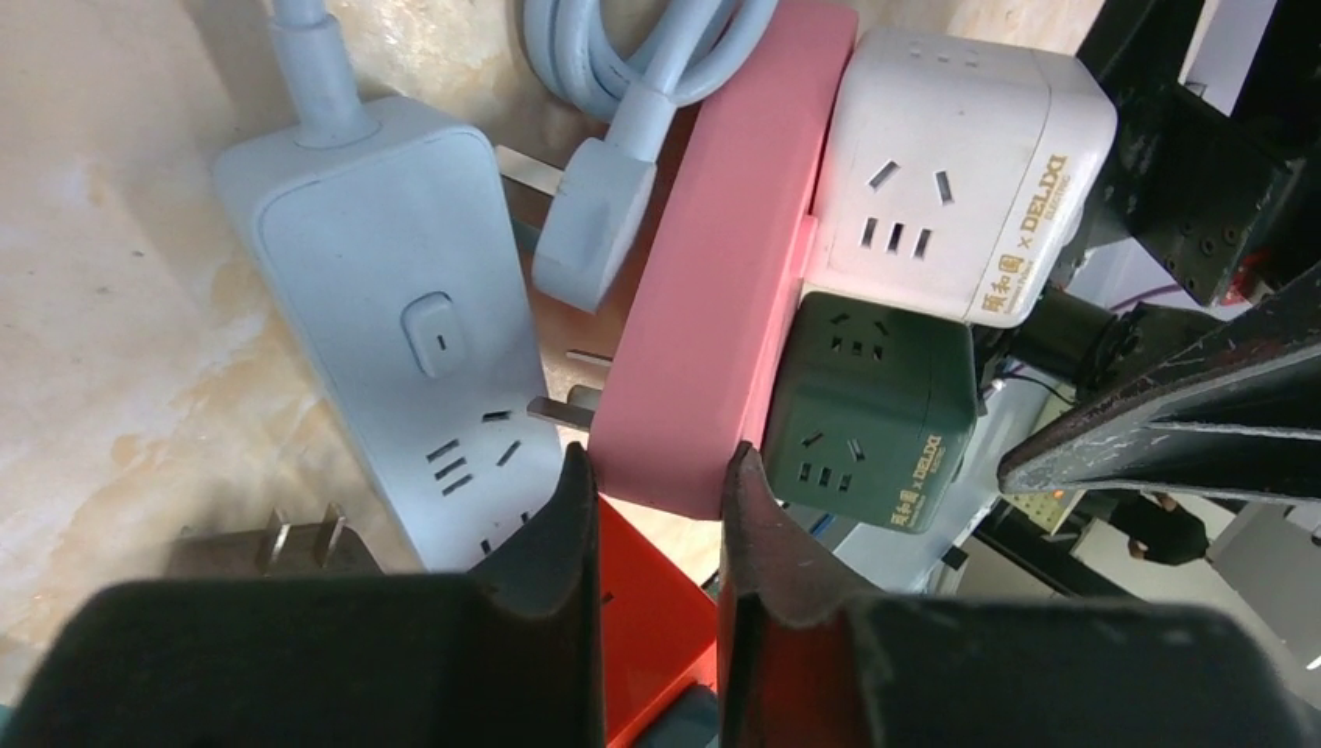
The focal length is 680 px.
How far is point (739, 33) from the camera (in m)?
0.149
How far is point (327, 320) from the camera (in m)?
0.116
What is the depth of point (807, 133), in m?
0.155
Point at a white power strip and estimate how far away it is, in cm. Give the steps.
Position in the image: (969, 139)
Opposite edges: (937, 315), (987, 42)
Size in the image = sqrt((987 - 937)^2 + (315 - 42)^2) = 278 px
True size ≈ 6.7 cm
Distance = focal length * true size / size in the image = 680 * 6.7 / 278 = 16.4 cm
